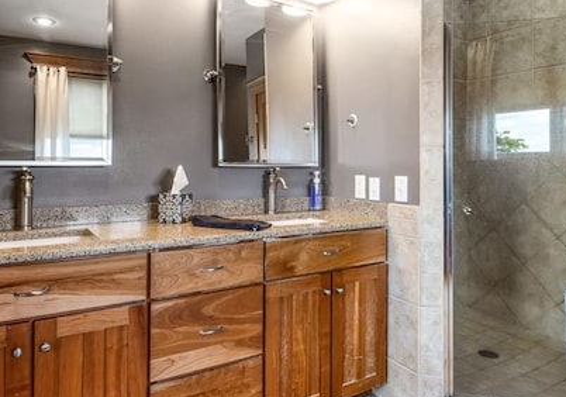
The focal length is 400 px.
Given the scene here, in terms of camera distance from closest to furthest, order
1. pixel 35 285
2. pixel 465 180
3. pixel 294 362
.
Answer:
pixel 35 285
pixel 294 362
pixel 465 180

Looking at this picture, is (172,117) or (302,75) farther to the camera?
(302,75)

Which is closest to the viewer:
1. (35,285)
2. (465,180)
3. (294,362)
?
(35,285)

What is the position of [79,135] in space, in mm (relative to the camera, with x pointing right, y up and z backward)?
(-938, 291, -1773)

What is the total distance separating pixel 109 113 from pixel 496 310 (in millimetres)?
2591

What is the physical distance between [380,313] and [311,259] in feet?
1.76

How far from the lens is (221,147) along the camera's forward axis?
217 centimetres

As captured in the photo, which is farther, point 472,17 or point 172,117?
point 472,17

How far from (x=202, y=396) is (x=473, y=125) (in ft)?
6.96

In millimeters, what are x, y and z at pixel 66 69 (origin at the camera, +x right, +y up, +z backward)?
(-989, 589, -1723)

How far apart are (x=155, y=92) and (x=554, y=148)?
95.6 inches

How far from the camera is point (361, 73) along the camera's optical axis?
2.27m

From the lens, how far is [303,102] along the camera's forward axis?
97.0 inches

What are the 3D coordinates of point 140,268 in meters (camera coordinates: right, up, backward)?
(-0.51, -0.24, -1.42)

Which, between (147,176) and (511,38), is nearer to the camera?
(147,176)

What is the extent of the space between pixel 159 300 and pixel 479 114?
2209 millimetres

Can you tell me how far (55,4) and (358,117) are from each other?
1.64 meters

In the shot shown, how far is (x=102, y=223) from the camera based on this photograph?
1.86 m

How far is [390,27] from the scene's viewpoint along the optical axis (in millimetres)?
2055

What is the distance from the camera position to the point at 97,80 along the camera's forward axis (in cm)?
179

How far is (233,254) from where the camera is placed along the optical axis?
163cm

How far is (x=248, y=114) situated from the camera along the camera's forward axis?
7.38 feet

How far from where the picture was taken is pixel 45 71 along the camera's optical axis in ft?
5.53
